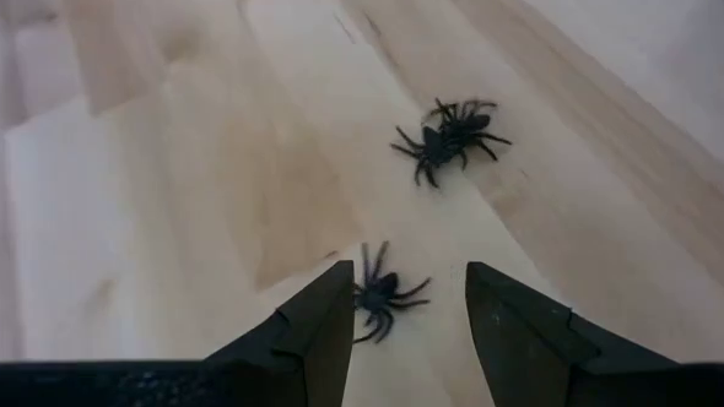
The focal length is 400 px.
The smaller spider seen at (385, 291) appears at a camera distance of 135 mm.
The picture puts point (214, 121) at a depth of 181 mm.
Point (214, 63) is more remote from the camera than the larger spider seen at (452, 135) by 44 mm.
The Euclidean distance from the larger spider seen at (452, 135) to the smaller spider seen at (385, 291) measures 65 mm.
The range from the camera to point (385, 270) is 138 mm.
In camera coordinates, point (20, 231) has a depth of 174 mm.
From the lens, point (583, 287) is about 124 mm away.
